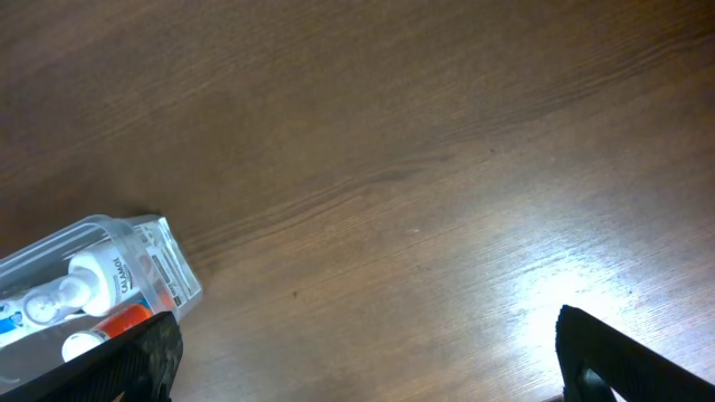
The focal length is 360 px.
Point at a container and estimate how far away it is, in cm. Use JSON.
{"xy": [132, 241], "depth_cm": 33.5}
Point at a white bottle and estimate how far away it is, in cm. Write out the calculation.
Pixel: (101, 260)
Opposite edges: (85, 250), (114, 306)
Size in the image = √((114 - 85)² + (306 - 250)²) = 63 px
Physical size ≈ 5.5 cm
Distance from the camera = focal length · physical size / size in the image = 360 · 5.5 / 63 = 31.4 cm
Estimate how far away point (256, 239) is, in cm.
41.0
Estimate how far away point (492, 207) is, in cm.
39.8
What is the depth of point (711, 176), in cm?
38.7
